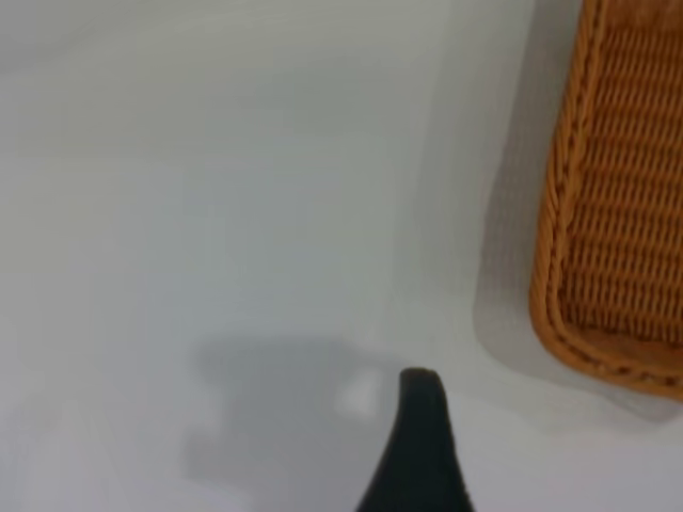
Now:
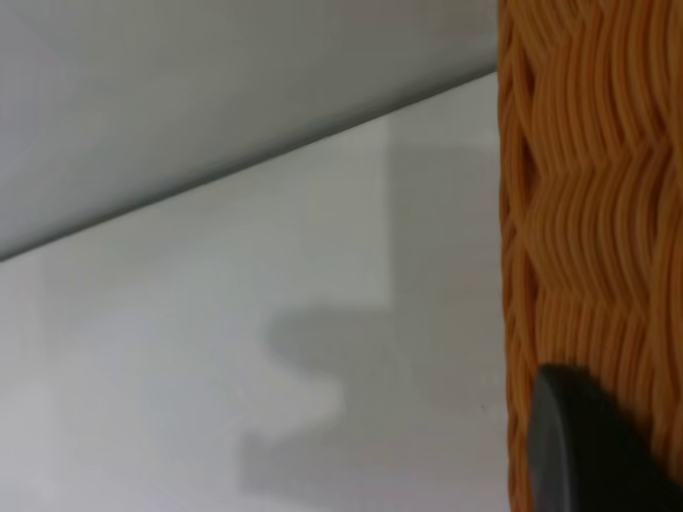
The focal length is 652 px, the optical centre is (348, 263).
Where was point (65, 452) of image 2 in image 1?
[216, 54]
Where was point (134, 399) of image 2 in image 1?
[271, 34]
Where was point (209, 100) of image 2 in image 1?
out of view
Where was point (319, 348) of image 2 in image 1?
[406, 38]
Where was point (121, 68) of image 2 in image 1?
out of view
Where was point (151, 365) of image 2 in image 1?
[288, 16]
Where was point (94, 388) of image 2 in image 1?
[245, 20]
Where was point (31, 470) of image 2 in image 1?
[190, 59]
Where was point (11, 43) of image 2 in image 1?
out of view
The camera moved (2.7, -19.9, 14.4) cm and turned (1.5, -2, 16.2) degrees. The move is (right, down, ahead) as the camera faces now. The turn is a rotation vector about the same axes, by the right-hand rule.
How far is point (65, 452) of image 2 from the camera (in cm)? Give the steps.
Same point in image 1: (216, 54)
Lens distortion: small
With the camera's turn undone = (216, 54) rotated by (-1.5, 2, -16.2) degrees = (190, 115)
Disparity in y = 115 - 452 = -337 px
Pixels from centre = 115 - 263 = -148 px
Depth = (focal length * move down - pixels from centre * move ahead) / disparity = (652 * (-19.9) - (-148) * 14.4) / (-337) = (-12974.8 - (-2131.2)) / (-337) = -10843.6 / (-337) = 32.2 cm
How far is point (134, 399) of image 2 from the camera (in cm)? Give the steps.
Same point in image 1: (271, 34)
Lens distortion: small
With the camera's turn undone = (271, 34) rotated by (-1.5, 2, -16.2) degrees = (237, 81)
Disparity in y = 81 - 399 = -318 px
Pixels from centre = 81 - 263 = -182 px
Depth = (focal length * move down - pixels from centre * move ahead) / disparity = (652 * (-19.9) - (-182) * 14.4) / (-318) = (-12974.8 - (-2620.8)) / (-318) = -10354 / (-318) = 32.6 cm
